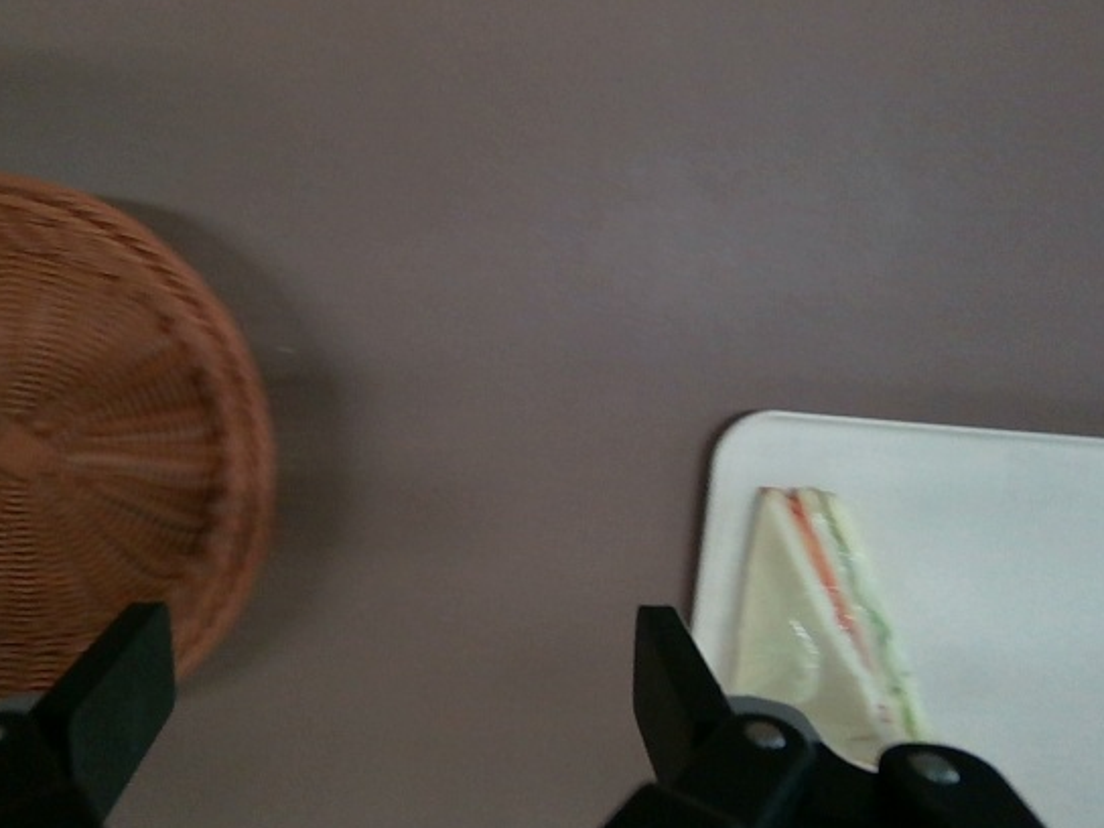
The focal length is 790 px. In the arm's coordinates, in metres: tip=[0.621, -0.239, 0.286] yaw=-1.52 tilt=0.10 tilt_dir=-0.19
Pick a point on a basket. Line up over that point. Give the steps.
Basket: at (7, 445)
Going straight down, the gripper lands at: (432, 417)
Gap right in the image ≈ -0.235 m
Gap up in the image ≈ -0.011 m
Image right, in the arm's axes = (cos(yaw), sin(yaw)) = (cos(-1.52), sin(-1.52)) = (0.051, -0.999)
Image up, in the arm's axes = (-sin(yaw), cos(yaw)) = (0.999, 0.051)
Move = gap right · image right + gap up · image up = -0.235 · (0.051, -0.999) + (-0.011) · (0.999, 0.051) = (-0.023, 0.234) m
New position = tip + move = (0.621, -0.239) + (-0.023, 0.234) = (0.598, -0.005) m
Distance to move = √((-0.023)² + 0.234²) = 0.235 m
Lined up to begin with (within 0.02 m)? 0.235 ≥ 0.02, so no
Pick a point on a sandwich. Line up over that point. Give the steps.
Sandwich: at (820, 619)
Going straight down, the gripper lands at: (432, 417)
Gap right in the image ≈ 0.227 m
Gap up in the image ≈ -0.124 m
Image right, in the arm's axes = (cos(yaw), sin(yaw)) = (cos(-1.52), sin(-1.52)) = (0.051, -0.999)
Image up, in the arm's axes = (-sin(yaw), cos(yaw)) = (0.999, 0.051)
Move = gap right · image right + gap up · image up = 0.227 · (0.051, -0.999) + (-0.124) · (0.999, 0.051) = (-0.112, -0.233) m
New position = tip + move = (0.621, -0.239) + (-0.112, -0.233) = (0.509, -0.472) m
Distance to move = √((-0.112)² + (-0.233)²) = 0.259 m
Lined up to begin with (within 0.02 m)? 0.259 ≥ 0.02, so no
